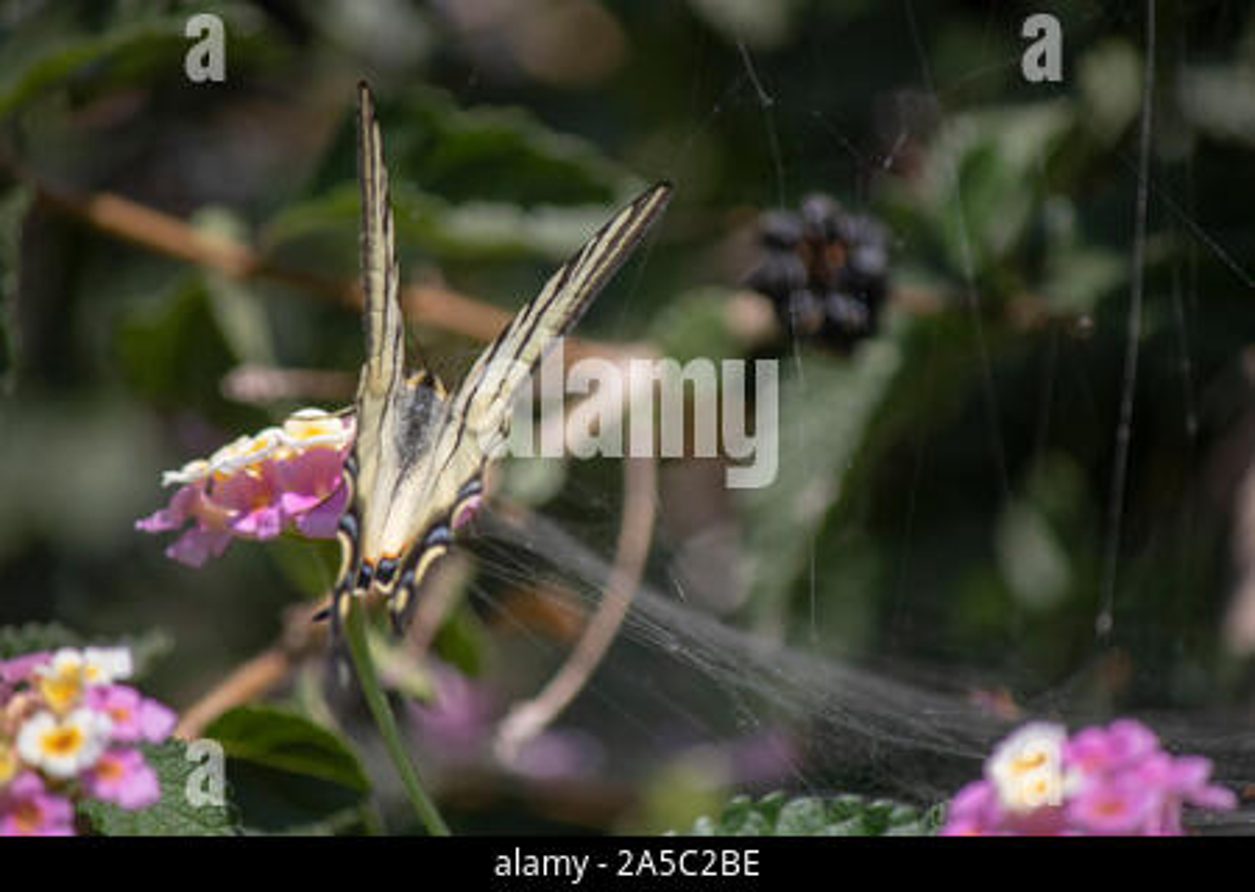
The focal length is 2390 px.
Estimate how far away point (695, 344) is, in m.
0.286
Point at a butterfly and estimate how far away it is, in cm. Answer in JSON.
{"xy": [436, 419], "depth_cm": 22.5}
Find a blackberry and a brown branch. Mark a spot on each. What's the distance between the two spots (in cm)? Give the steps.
Blackberry: pixel (824, 271), depth ≈ 27.5 cm
Brown branch: pixel (263, 268), depth ≈ 28.9 cm
Difference across the image ≈ 6.7 cm
Depth difference = 28.9 − 27.5 = 1.4 cm
Straight-line distance = √(difference across the image² + depth difference²) = √(6.7² + 1.4²) = 6.8 cm
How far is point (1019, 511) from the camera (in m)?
0.292
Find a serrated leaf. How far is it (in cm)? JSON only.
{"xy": [810, 466], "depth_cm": 27.7}
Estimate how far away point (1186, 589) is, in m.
0.285
